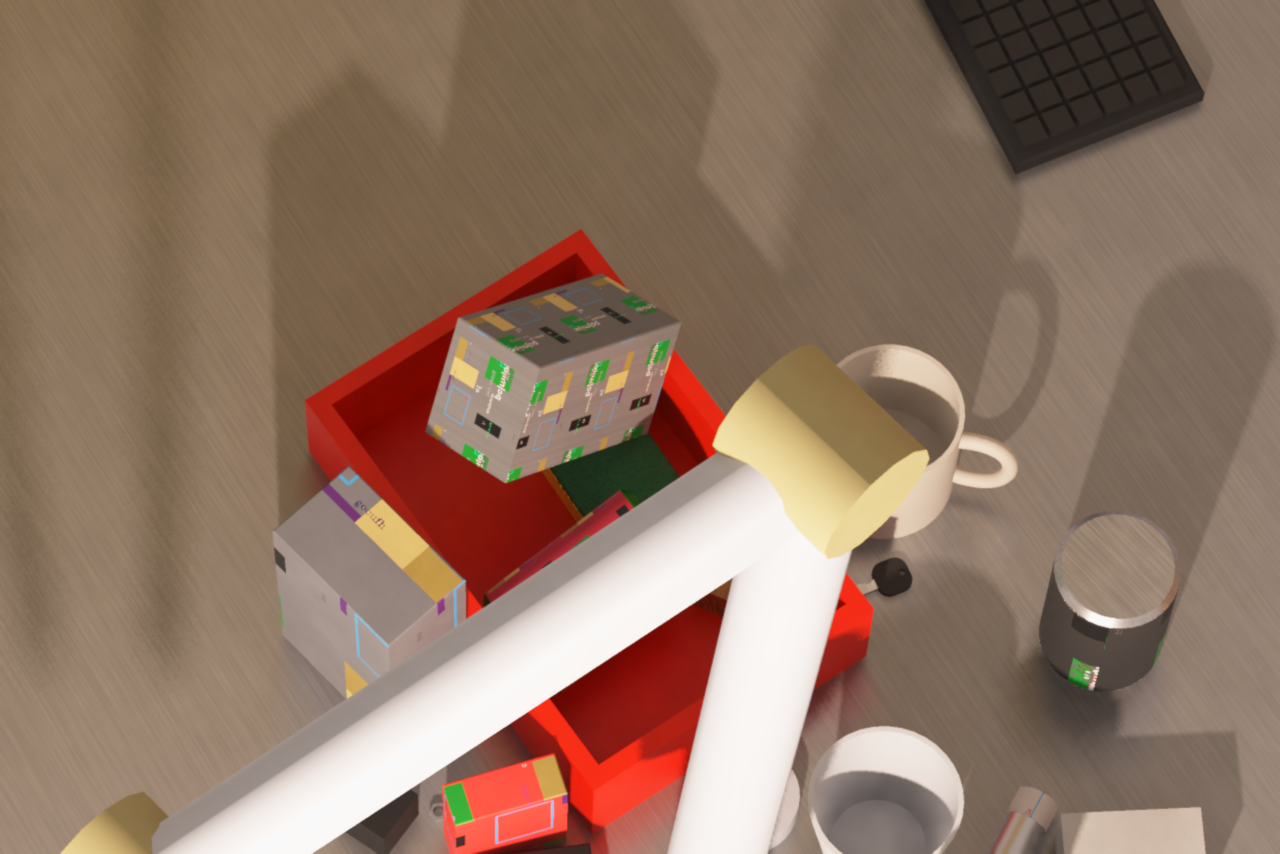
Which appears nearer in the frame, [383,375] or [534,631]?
[534,631]

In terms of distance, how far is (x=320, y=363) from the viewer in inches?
133.77

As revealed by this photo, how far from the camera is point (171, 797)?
3.281 metres

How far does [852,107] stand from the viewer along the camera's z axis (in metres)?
3.477

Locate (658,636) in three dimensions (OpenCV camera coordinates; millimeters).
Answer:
(11, 125, 3326)

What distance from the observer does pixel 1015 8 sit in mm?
3492

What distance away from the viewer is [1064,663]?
330.0 centimetres

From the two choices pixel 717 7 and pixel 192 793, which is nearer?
pixel 192 793

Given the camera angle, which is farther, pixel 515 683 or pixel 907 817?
pixel 907 817

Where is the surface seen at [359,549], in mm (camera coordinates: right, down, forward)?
(-160, 70, 3174)

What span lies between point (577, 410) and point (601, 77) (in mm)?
310

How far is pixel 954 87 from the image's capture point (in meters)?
3.484

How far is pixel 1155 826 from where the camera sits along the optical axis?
3.244m

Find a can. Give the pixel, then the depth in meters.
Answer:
[1109, 601], 3.226 meters

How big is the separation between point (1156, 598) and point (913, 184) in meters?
0.363

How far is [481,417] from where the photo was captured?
3.229 m

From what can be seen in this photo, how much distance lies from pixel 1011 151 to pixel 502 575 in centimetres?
42.2
